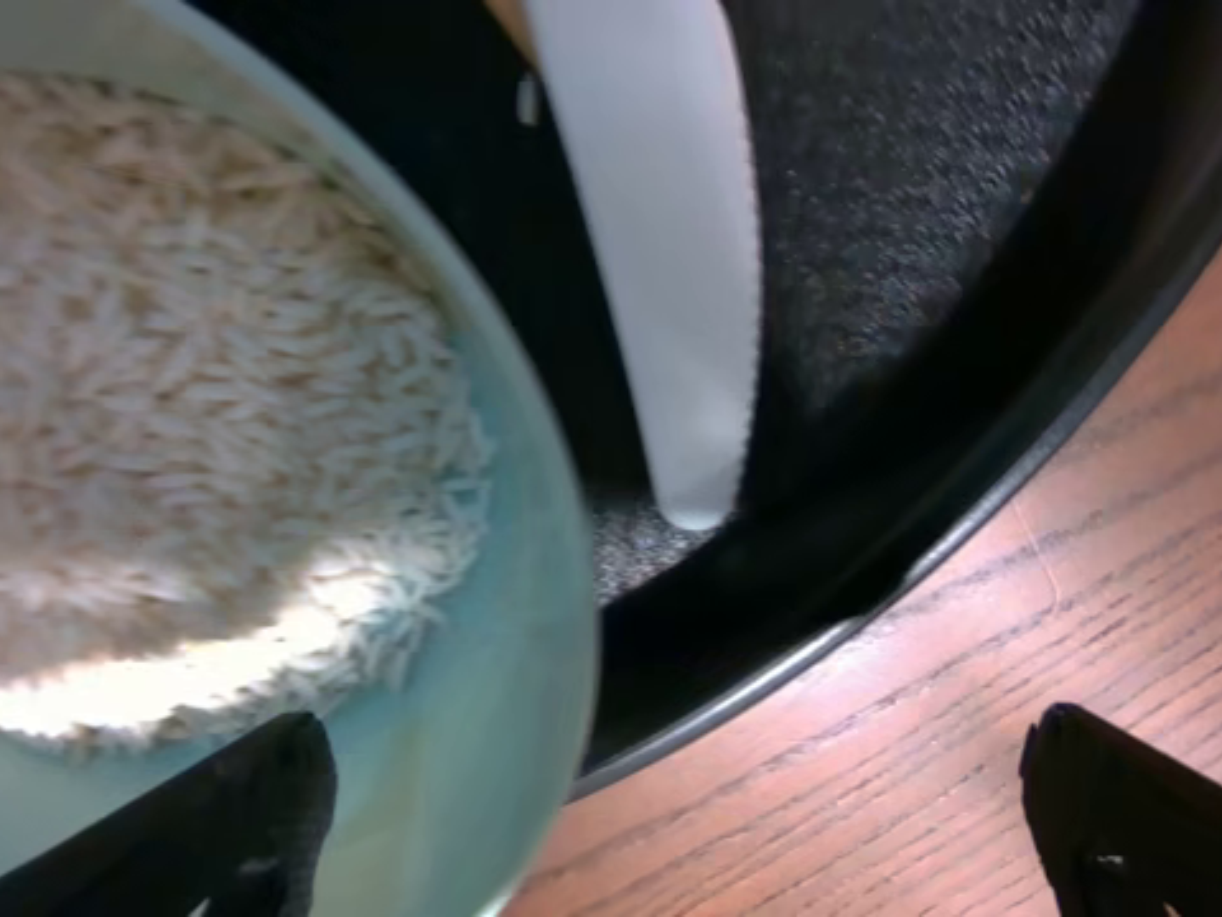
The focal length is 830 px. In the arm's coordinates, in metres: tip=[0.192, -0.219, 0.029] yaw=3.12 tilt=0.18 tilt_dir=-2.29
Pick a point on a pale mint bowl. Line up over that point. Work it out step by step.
Pale mint bowl: at (456, 750)
Where the gripper would land: (649, 606)
Gap right in the picture ≈ -0.028 m
Gap up in the picture ≈ -0.010 m
Picture right, in the arm's axes = (cos(yaw), sin(yaw)) = (cos(3.12), sin(3.12)) = (-1.000, 0.022)
Picture up, in the arm's axes = (-sin(yaw), cos(yaw)) = (-0.022, -1.000)
Move = gap right * picture right + gap up * picture up = -0.028 * (-1.000, 0.022) + (-0.010) * (-0.022, -1.000) = (0.028, 0.009) m
Goal = tip + move = (0.192, -0.219) + (0.028, 0.009) = (0.220, -0.210) m
Length of the move = sqrt(0.028^2 + 0.009^2) = 0.029 m
Lined up already (within 0.02 m)? 0.029 >= 0.02, so no
